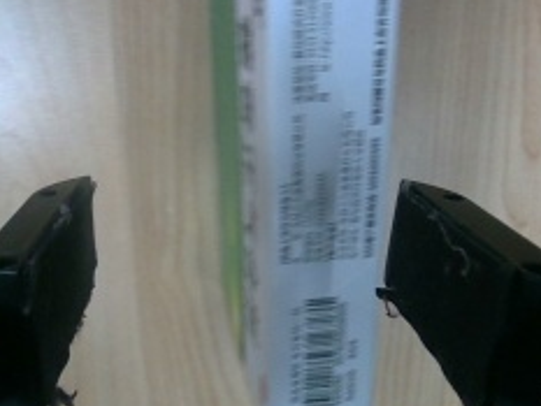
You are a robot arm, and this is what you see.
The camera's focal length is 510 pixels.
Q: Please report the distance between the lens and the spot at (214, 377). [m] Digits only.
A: 0.249
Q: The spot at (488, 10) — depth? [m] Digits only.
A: 0.216
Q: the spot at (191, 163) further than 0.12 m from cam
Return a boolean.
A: true
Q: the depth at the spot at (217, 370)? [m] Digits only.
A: 0.248
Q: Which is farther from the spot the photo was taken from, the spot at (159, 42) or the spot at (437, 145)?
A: spot at (437, 145)
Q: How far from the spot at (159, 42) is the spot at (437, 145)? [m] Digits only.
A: 0.127
